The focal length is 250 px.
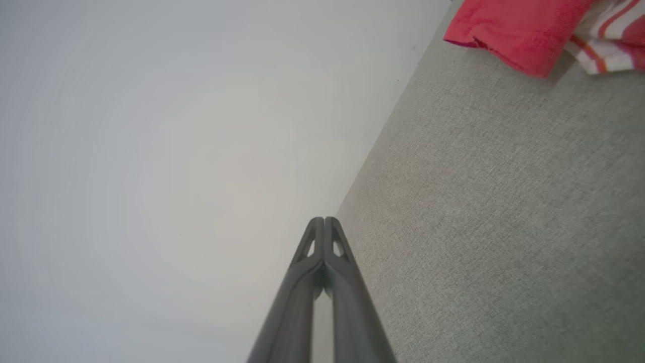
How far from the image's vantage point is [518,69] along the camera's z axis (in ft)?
0.491

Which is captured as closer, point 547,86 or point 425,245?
point 547,86

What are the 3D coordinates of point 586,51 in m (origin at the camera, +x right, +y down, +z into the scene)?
(0.153, -0.076, 0.135)

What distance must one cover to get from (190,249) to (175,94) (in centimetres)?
40.7

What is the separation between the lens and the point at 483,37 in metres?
0.169

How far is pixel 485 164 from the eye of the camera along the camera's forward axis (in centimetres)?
18.0

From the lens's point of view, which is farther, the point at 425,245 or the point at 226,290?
the point at 226,290

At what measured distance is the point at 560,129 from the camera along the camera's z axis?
13.9cm

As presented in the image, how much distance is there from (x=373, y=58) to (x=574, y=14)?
0.439 meters

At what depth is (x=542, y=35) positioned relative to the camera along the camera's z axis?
130mm

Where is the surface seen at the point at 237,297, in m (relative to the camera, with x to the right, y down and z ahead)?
(-0.241, 0.329, 0.713)

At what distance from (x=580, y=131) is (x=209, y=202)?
64.9 centimetres

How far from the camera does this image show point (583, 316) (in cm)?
10.7

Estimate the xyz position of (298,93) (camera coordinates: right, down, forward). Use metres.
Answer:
(-0.050, -0.194, 0.543)

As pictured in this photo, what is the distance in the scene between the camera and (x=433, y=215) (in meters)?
0.210

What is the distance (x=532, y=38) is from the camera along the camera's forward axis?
0.134m

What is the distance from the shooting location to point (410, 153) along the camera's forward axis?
27.5 centimetres

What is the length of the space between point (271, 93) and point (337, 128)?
0.537 ft

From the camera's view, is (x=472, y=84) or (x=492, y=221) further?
(x=472, y=84)

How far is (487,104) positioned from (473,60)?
62mm

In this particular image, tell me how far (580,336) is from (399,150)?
224 millimetres

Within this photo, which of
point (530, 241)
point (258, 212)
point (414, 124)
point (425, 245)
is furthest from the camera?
point (258, 212)

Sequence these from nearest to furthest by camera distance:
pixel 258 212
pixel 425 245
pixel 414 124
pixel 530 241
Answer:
1. pixel 530 241
2. pixel 425 245
3. pixel 414 124
4. pixel 258 212
